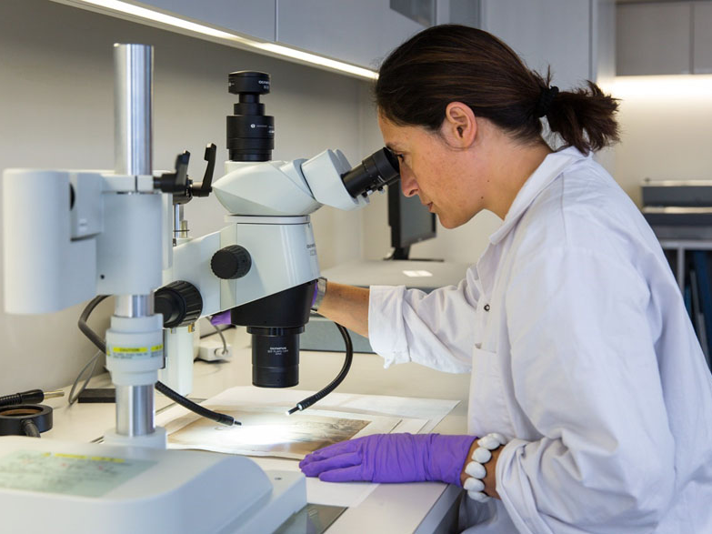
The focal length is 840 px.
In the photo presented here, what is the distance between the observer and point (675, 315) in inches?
41.0

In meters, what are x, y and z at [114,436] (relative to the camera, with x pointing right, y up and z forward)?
(-0.24, -0.17, 0.83)

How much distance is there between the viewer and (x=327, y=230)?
2623 mm

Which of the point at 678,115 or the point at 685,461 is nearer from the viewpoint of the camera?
the point at 685,461

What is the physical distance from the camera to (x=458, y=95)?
1.16 meters

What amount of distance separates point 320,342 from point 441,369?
453mm

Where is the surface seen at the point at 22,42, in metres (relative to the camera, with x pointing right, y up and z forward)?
(-0.55, 0.37, 1.38)

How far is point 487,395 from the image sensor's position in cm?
112

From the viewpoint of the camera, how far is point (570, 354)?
936 millimetres

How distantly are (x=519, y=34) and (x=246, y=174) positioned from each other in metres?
1.99

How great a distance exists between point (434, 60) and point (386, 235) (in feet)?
5.81

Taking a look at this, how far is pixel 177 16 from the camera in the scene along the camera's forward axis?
1103 mm

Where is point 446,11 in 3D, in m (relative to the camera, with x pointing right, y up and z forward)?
(0.24, 0.66, 2.16)

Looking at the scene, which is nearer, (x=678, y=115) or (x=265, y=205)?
(x=265, y=205)

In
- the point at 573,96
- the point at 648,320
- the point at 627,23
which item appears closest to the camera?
the point at 648,320

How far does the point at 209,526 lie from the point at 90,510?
0.40 feet

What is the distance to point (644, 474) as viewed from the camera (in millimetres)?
920

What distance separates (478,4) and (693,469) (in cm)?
190

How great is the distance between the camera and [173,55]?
5.84ft

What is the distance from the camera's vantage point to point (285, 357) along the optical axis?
3.84ft

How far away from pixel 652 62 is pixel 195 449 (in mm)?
3637

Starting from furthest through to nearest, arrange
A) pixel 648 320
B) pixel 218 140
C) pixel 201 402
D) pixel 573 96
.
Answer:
pixel 218 140 > pixel 201 402 > pixel 573 96 > pixel 648 320

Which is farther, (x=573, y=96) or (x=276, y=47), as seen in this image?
(x=276, y=47)
